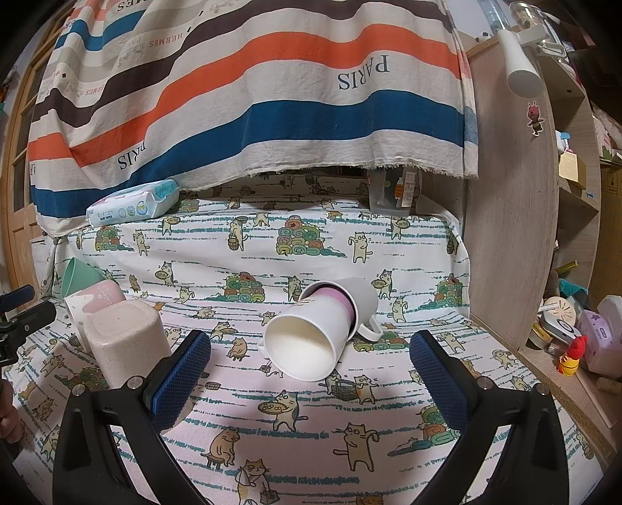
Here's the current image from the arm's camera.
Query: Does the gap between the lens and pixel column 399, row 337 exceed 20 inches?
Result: No
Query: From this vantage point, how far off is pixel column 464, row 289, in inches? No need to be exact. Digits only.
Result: 15
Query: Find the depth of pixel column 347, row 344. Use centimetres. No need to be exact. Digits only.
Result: 30
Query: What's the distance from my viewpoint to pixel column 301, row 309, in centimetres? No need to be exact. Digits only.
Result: 23
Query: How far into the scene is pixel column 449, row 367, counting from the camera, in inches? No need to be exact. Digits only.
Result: 3
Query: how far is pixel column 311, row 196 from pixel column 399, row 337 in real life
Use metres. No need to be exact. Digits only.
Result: 0.33
